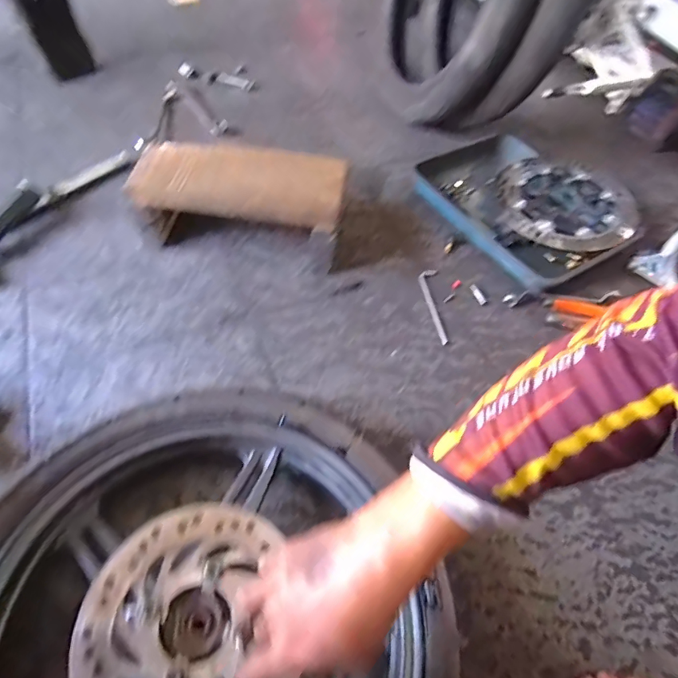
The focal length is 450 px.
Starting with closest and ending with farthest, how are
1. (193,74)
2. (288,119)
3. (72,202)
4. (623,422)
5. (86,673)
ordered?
1. (623,422)
2. (86,673)
3. (72,202)
4. (288,119)
5. (193,74)

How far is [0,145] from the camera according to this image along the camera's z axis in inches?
33.85

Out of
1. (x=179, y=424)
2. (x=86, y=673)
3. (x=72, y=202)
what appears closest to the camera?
(x=86, y=673)

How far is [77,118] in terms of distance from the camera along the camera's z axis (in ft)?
3.004

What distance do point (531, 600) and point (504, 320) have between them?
378mm

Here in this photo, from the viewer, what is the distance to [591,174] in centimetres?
83.6

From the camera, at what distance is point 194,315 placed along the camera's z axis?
2.144 ft

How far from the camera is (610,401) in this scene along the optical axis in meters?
0.236

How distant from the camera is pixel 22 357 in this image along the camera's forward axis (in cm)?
59.7

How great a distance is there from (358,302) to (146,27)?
111.6 cm

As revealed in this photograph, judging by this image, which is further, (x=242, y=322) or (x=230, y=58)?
(x=230, y=58)

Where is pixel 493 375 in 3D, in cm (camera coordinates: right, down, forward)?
(21.9, 5.1, 64.2)

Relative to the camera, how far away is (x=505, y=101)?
2.956ft

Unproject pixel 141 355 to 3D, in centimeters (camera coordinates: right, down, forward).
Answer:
(-26.9, 2.2, 61.7)

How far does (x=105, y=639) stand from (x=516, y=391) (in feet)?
1.201

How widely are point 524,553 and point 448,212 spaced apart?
1.791ft

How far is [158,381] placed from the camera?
598 mm

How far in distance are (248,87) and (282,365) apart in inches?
28.27

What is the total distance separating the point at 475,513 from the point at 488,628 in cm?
28.2

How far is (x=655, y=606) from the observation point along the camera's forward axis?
48.1 centimetres

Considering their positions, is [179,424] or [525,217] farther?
[525,217]

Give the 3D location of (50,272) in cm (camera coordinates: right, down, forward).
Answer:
(-43.0, -9.8, 67.6)
